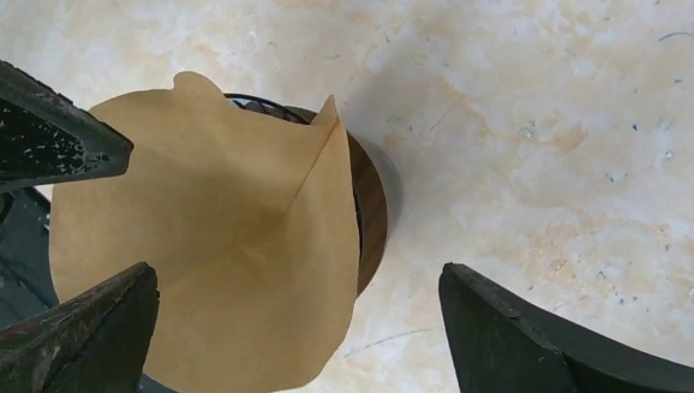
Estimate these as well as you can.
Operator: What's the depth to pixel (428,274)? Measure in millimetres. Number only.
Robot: 360
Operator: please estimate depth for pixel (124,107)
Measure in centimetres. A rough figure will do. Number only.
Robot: 16
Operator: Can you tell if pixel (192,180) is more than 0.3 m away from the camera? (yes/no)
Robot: no
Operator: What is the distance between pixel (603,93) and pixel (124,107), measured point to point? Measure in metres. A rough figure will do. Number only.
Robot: 0.29
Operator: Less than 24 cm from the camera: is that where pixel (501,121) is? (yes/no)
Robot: no
